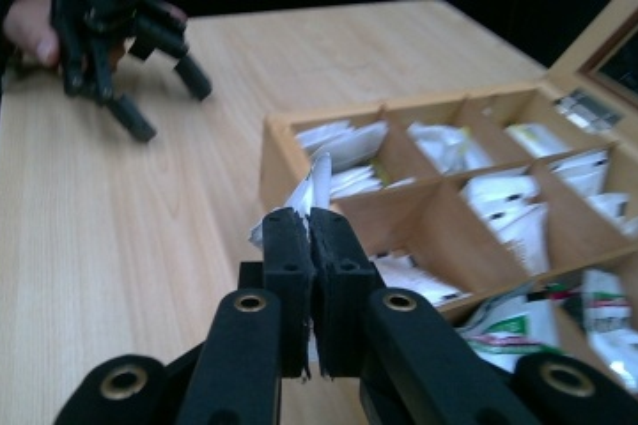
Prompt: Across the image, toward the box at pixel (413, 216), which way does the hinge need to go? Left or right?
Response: Left

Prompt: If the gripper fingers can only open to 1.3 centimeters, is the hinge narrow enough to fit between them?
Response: No

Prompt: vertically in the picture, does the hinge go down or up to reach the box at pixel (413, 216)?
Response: Down

